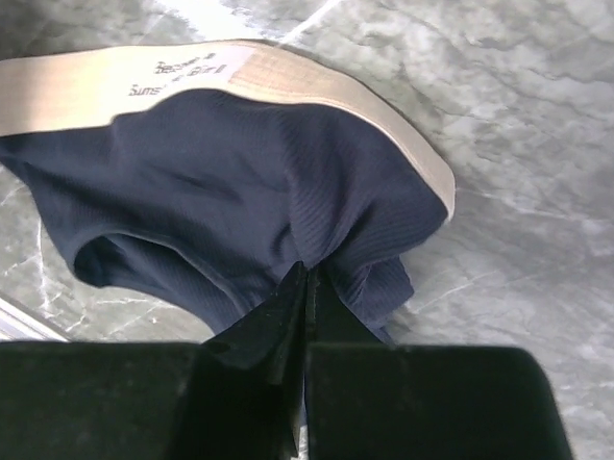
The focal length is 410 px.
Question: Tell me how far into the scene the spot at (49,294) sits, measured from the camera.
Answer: Roughly 30.7 cm

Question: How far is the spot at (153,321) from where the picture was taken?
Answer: Roughly 28.7 cm

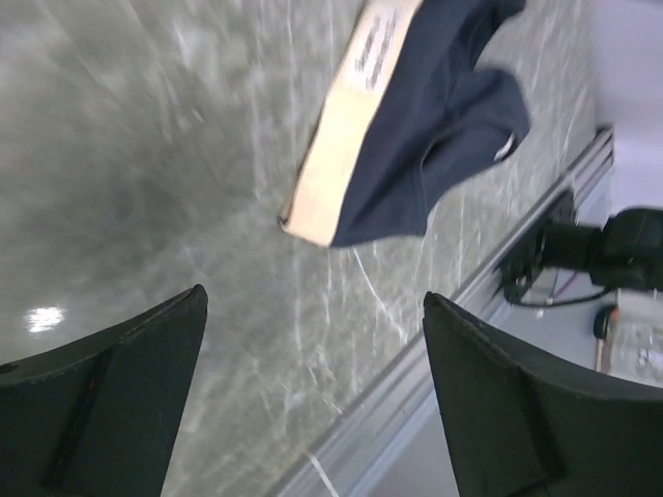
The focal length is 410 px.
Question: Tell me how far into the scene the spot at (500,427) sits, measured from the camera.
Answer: Roughly 8.2 cm

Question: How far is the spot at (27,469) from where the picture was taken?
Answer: Roughly 6.6 cm

